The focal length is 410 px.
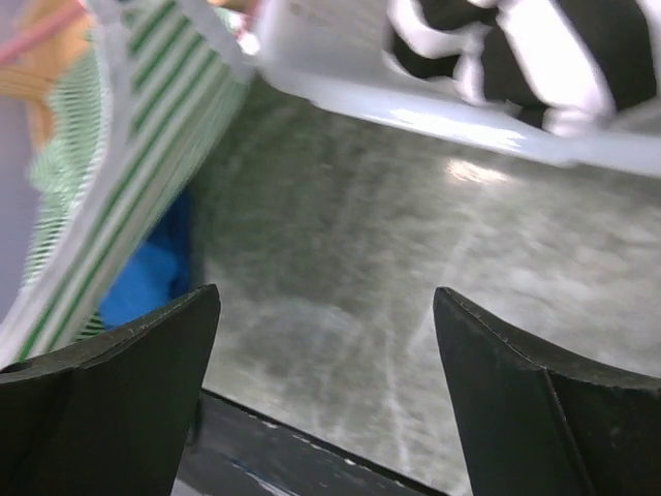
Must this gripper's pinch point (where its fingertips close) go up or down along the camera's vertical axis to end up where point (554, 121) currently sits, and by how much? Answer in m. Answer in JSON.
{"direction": "up", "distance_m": 0.068}

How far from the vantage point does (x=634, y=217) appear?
0.24 meters

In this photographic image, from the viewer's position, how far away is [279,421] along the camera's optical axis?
413 mm

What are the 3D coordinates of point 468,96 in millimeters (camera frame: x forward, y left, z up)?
(186, -60, 69)

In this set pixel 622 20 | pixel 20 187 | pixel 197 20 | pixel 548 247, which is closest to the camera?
pixel 622 20

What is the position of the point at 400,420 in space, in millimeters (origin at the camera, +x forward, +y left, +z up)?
(333, -51, -143)

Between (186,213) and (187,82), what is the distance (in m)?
0.30

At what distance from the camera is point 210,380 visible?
476mm

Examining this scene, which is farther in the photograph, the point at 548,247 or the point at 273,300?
the point at 273,300

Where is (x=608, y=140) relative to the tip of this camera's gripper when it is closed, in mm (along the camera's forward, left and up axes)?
(6, -110, 59)

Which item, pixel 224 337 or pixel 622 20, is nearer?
pixel 622 20

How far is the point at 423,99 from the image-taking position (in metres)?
0.20

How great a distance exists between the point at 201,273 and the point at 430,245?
28.2cm

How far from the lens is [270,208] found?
15.97 inches

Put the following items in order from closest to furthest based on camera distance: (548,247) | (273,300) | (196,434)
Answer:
(548,247) < (273,300) < (196,434)

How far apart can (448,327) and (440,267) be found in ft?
0.60

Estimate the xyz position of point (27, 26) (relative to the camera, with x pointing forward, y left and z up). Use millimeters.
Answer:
(627, 485, 342)

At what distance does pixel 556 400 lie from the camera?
0.07 m

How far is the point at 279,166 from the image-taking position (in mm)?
397

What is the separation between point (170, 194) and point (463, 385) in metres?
0.19

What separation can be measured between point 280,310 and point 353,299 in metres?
0.09

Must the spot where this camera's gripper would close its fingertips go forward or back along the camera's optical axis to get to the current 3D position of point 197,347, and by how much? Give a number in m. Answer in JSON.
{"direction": "back", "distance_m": 0.020}

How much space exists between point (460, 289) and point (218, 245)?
27.4 centimetres

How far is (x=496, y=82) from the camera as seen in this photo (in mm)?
167

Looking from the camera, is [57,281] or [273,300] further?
[273,300]

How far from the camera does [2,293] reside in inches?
25.05

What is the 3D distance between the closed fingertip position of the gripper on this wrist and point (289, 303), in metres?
0.25
